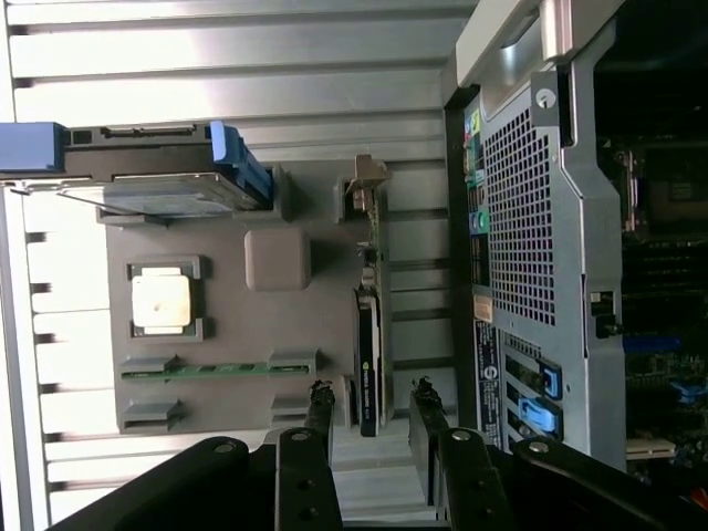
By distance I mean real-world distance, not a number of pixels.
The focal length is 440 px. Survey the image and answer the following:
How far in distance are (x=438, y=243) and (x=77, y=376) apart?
0.307 m

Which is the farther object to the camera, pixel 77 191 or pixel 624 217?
pixel 624 217

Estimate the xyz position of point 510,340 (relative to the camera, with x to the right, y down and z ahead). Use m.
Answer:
(0.116, 0.051, 0.319)

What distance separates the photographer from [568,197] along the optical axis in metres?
0.190

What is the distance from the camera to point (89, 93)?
339mm

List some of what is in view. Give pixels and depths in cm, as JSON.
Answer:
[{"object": "grey holder", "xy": [220, 321], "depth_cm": 33.9}, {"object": "gpu", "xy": [370, 344], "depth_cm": 26.7}]

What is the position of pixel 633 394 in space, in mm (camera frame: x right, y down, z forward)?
(220, 97, 338)

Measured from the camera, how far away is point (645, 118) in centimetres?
32.9

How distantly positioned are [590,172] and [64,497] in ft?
1.436

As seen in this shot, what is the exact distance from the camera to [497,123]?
0.266 metres

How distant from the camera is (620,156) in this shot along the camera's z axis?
33.0 cm

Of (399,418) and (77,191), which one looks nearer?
(77,191)

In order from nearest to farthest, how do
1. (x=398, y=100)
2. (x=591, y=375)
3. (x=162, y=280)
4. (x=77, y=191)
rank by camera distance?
(x=591, y=375) < (x=77, y=191) < (x=162, y=280) < (x=398, y=100)

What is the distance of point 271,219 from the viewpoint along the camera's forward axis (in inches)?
12.47

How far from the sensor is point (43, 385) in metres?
0.345

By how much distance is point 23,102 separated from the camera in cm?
33.8

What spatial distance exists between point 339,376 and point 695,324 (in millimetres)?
282

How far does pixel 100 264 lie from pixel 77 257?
0.019 meters
